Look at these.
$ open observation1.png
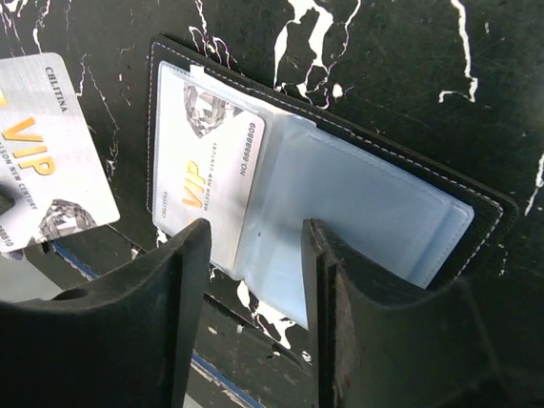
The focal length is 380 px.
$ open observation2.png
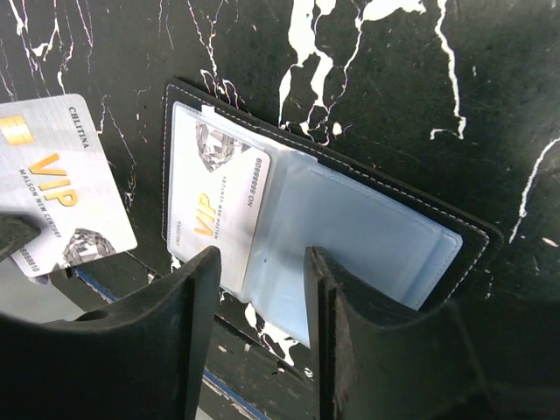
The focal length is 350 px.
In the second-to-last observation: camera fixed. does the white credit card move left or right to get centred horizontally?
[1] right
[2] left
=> 1
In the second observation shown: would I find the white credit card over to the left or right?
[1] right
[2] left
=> 2
